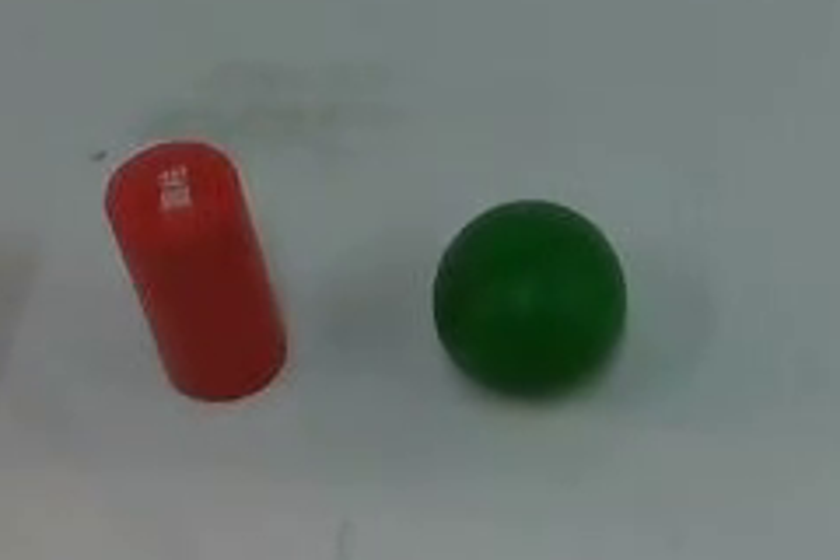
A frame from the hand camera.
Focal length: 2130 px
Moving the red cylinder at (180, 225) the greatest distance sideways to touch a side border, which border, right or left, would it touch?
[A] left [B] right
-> [B]
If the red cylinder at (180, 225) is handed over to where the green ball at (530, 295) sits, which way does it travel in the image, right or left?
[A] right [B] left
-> [A]
